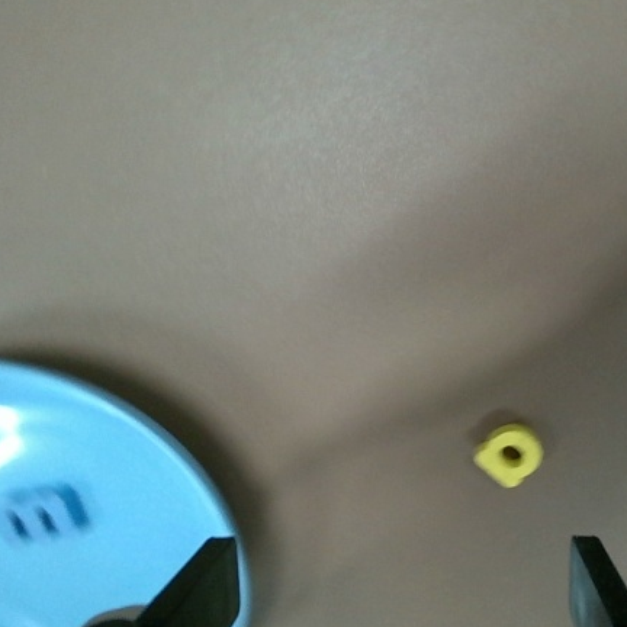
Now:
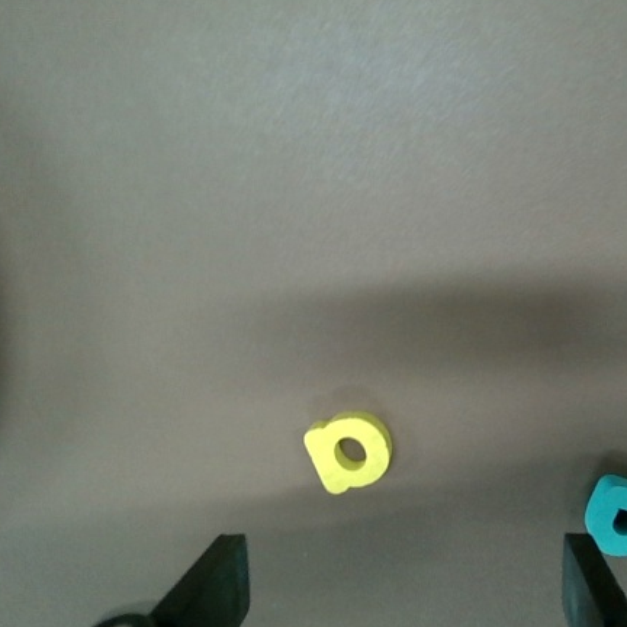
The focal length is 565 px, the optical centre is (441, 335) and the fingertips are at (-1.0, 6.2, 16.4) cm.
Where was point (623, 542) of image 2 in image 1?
out of view
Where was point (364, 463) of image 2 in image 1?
[524, 458]
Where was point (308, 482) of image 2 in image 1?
[491, 487]
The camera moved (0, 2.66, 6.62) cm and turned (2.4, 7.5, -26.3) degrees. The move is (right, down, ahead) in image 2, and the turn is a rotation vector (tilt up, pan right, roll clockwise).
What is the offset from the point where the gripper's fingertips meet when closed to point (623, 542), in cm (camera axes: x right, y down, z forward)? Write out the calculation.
In image 1: out of view, so can't triangulate
Depth ≈ 18.9 cm
Right of the camera = (x - centre x) * depth / focal length = (623 - 441) * 18.9 / 565 = 6.1 cm
Down from the camera = (y - centre y) * depth / focal length = (542 - 335) * 18.9 / 565 = 6.9 cm
Offset = (right, down, depth) - fingertips = (6.1, 6.9, 18.9) - (-1.0, 6.2, 16.4) = (7.1, 0.7, 2.5) cm
Between the fingers? no
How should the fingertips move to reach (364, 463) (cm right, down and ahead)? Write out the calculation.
In image 1: (524, 458)
Lens distortion: small
Corrected for the turn = (524, 458) rotated by (-2.4, -7.5, 26.3) degrees = (384, 489)
Shift in y = 489 - 463 = 26 px
Pixels from centre = 489 - 335 = 154 px
Depth = (focal length * move down - pixels from centre * move ahead) / shift = (565 * 2.66 - 154 * 6.62) / 26 = (1502.9 - 1019.48) / 26 = 483.42 / 26 = 18.6 cm
Right of the camera = (x - centre x) * depth / focal length = (364 - 441) * 18.6 / 565 = -2.5 cm
Down from the camera = (y - centre y) * depth / focal length = (463 - 335) * 18.6 / 565 = 4.2 cm
Offset = (right, down, depth) - fingertips = (-2.5, 4.2, 18.6) - (-1.0, 6.2, 16.4) = (-1.5, -2.0, 2.2) cm
Between the fingers? no
